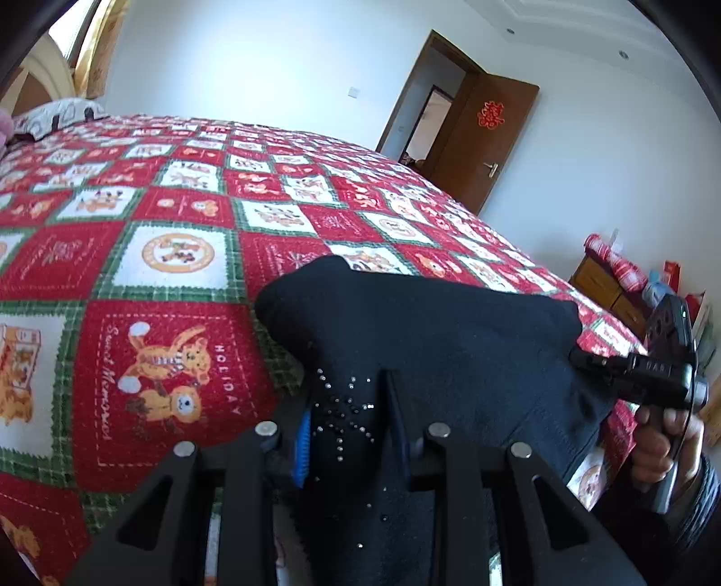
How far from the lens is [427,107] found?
3.368 meters

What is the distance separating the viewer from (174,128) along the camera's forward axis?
47.5 cm

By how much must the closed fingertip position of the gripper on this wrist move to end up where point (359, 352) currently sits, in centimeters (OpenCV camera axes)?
(0.3, -1.6, -1.6)

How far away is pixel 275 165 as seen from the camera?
0.421 meters

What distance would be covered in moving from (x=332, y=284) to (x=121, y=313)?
0.369 feet

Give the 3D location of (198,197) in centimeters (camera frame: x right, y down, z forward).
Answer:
(-15.0, -10.8, 22.4)

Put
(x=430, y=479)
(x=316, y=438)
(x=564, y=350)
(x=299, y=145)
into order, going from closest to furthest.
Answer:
(x=430, y=479) < (x=316, y=438) < (x=564, y=350) < (x=299, y=145)

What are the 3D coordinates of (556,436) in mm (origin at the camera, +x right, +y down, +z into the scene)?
(137, 86, 132)

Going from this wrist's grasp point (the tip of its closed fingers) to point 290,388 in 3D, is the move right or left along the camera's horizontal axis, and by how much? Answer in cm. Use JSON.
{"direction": "left", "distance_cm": 2.8}

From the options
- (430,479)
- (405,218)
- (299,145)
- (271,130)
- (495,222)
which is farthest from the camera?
(495,222)

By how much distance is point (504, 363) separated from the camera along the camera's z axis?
0.157 meters

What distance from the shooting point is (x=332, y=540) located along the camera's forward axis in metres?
0.066

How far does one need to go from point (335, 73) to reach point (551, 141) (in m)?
1.849

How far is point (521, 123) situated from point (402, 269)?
8.366 feet

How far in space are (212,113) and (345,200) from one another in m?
1.914

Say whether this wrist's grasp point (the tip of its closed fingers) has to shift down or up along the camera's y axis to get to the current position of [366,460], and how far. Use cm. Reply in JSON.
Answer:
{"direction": "down", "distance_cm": 1.9}

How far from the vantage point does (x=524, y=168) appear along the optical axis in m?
1.812

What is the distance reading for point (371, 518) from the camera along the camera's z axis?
0.075 metres

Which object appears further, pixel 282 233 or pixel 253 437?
pixel 282 233

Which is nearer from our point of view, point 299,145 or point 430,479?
point 430,479

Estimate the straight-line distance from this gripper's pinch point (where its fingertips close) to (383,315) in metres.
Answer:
0.037

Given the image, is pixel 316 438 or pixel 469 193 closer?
pixel 316 438

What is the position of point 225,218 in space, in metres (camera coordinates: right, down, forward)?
(-0.110, -0.077, 0.213)

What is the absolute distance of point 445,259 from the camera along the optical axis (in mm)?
309

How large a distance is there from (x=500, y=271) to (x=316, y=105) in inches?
82.78

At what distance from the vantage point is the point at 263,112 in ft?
5.253

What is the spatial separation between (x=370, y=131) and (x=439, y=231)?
7.111ft
